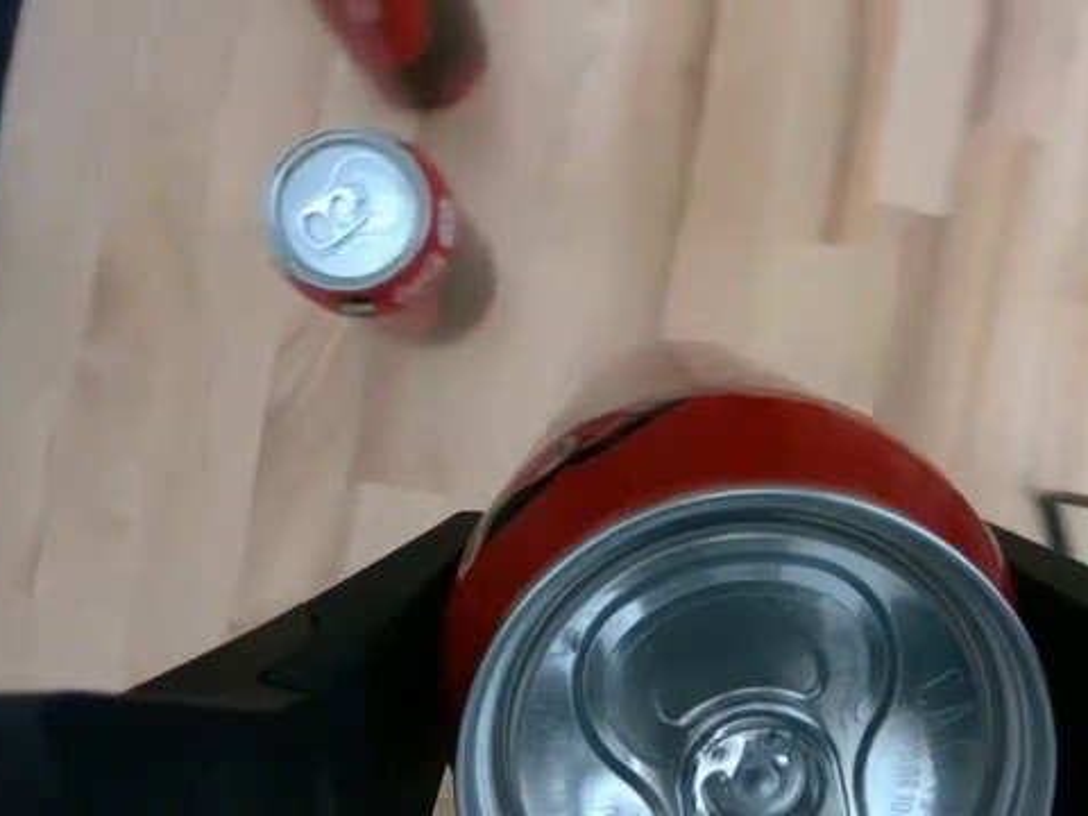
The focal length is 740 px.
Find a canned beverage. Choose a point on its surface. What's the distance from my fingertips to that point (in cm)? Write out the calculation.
Where the fingertips would meet: at (719, 538), depth ≈ 10.9 cm
Canned beverage: at (737, 647), depth ≈ 7.4 cm
Ahead = object depth - fingertip depth = 7.4 - 10.9 = -3.5 cm
Right of the fingertips ≈ -0.1 cm
Down from the fingertips ≈ 0.5 cm
Straight-line distance = √(ahead² + right² + down²) = √((-3.5)² + (-0.1)² + 0.5²) = 3.5 cm
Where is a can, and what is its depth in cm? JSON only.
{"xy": [415, 44], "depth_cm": 30.2}
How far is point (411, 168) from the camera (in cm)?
24.2
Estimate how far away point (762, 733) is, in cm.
7.4
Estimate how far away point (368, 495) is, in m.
0.359
